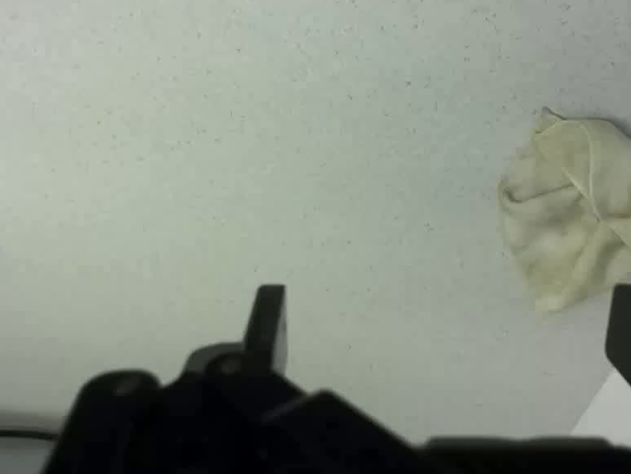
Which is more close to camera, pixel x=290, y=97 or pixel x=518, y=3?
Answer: pixel x=518, y=3
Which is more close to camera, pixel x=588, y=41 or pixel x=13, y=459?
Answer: pixel x=588, y=41
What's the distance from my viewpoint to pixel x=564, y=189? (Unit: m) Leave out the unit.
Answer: 0.495
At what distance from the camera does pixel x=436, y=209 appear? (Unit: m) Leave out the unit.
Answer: 0.534
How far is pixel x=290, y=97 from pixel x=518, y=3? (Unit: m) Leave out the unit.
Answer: 0.192
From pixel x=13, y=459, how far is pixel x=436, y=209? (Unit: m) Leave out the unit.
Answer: 0.685
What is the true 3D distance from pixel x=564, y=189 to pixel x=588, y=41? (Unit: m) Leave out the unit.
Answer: 0.121
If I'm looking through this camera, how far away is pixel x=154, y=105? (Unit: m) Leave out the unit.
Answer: 0.538
